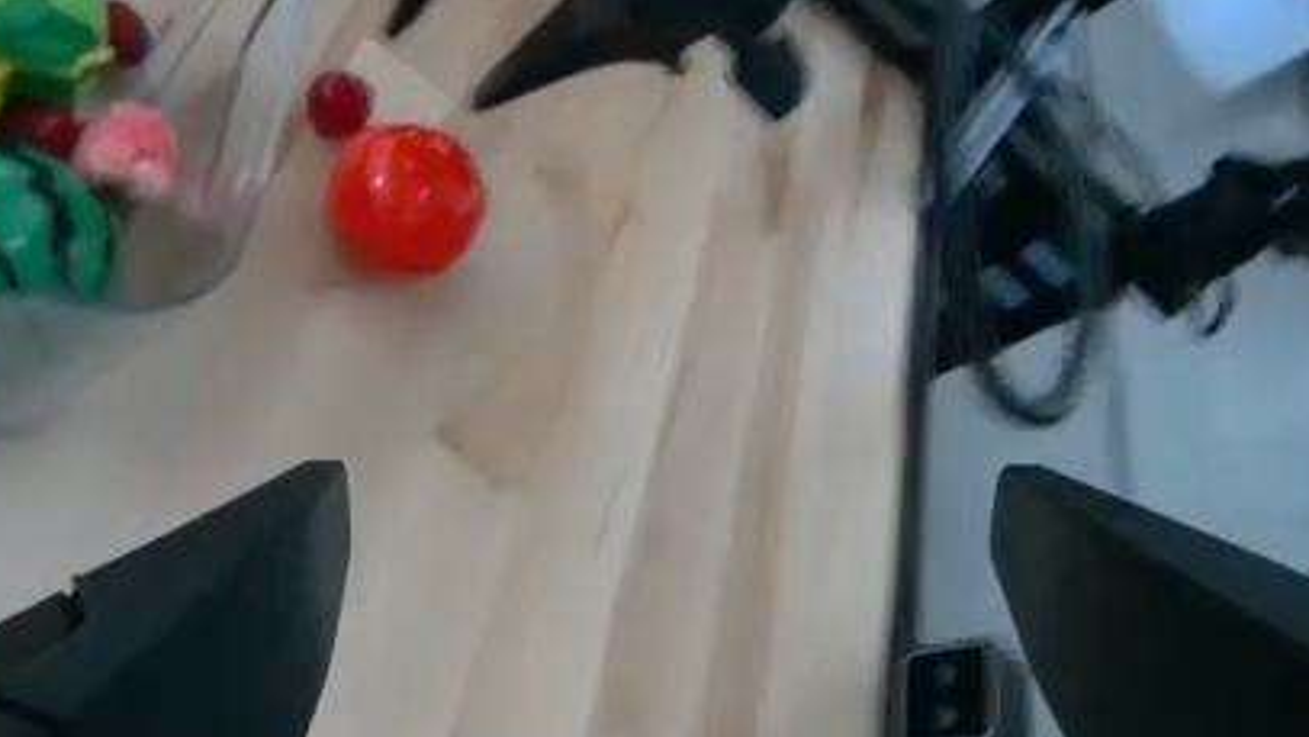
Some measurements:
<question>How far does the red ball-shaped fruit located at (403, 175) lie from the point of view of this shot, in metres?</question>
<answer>0.342 metres</answer>
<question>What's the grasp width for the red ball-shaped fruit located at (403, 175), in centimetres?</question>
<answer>5.1 centimetres</answer>
